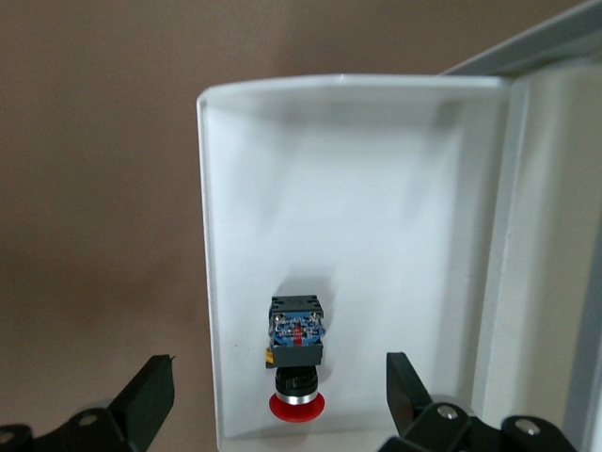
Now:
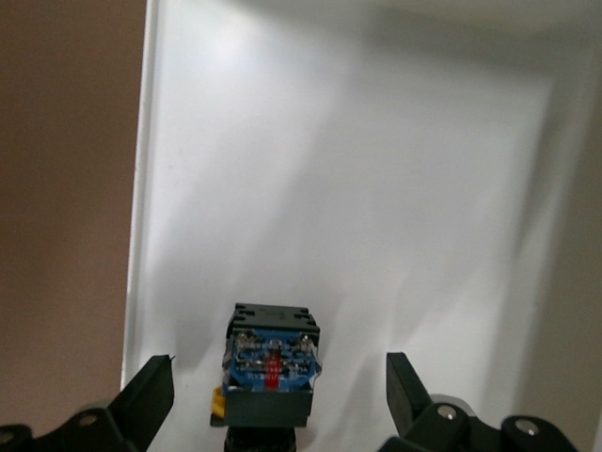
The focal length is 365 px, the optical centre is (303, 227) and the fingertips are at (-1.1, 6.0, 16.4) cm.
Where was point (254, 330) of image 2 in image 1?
[284, 313]
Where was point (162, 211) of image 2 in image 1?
[220, 247]
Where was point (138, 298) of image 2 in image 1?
[214, 299]
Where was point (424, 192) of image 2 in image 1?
[382, 214]
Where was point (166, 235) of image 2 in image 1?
[225, 261]
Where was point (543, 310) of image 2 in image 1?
[475, 277]
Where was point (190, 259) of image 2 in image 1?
[241, 273]
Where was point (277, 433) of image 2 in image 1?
[305, 369]
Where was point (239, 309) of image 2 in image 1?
[274, 300]
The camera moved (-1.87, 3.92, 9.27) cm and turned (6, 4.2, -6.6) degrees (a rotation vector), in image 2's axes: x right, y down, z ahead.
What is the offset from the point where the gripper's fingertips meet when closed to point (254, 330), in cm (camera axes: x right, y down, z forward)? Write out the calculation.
Match in image 1: (284, 313)
Lens distortion: small
Corrected for the turn = (284, 313) rotated by (-6, -4.2, 6.6) degrees = (244, 351)
Parallax in y = 351 − 330 = 21 px
Pixels from centre = 351 − 227 = 124 px
Depth = (focal length × move down − pixels from centre × move ahead) / parallax = (365 × 3.92 − 124 × 9.27) / 21 = (1430.8 − 1149.48) / 21 = 281.32 / 21 = 13.4 cm
Right of the camera = (x − centre x) × depth / focal length = (254 − 303) × 13.4 / 365 = -1.8 cm
Down from the camera = (y − centre y) × depth / focal length = (330 − 227) × 13.4 / 365 = 3.8 cm
Offset = (right, down, depth) − fingertips = (-1.8, 3.8, 13.4) − (-1.1, 6.0, 16.4) = (-0.7, -2.2, -3.0) cm
Between the fingers? no
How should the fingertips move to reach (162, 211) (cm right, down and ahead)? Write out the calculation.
Match in image 1: (220, 247)
Lens distortion: small
Corrected for the turn = (220, 247) rotated by (-6, -4.2, 6.6) degrees = (186, 275)
Parallax in y = 275 − 211 = 64 px
Pixels from centre = 275 − 227 = 48 px
Depth = (focal length × move down − pixels from centre × move ahead) / parallax = (365 × 3.92 − 48 × 9.27) / 64 = (1430.8 − 444.96) / 64 = 985.84 / 64 = 15.4 cm
Right of the camera = (x − centre x) × depth / focal length = (162 − 303) × 15.4 / 365 = -5.9 cm
Down from the camera = (y − centre y) × depth / focal length = (211 − 227) × 15.4 / 365 = -0.7 cm
Offset = (right, down, depth) − fingertips = (-5.9, -0.7, 15.4) − (-1.1, 6.0, 16.4) = (-4.8, -6.7, -1.0) cm
Between the fingers? no
